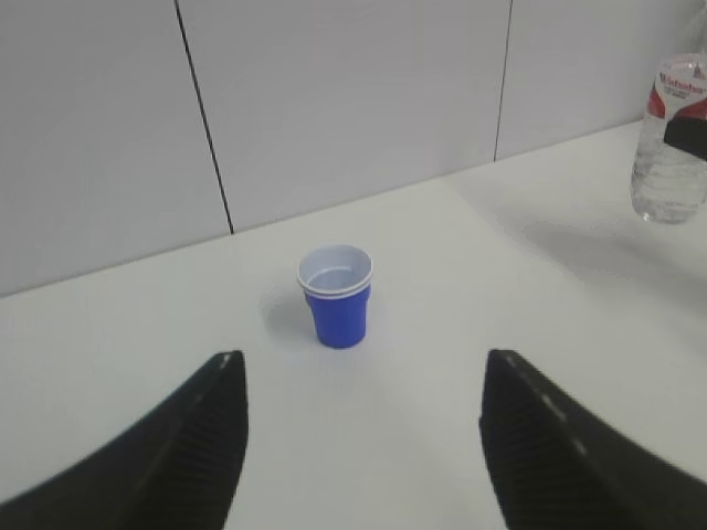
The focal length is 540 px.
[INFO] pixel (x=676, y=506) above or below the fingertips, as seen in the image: Below.
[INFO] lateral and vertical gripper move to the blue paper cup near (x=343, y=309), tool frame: Left by 0.5 inches, down by 4.7 inches.
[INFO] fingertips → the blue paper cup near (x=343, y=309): 11.5 inches.
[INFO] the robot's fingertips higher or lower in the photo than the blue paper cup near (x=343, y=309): Lower.
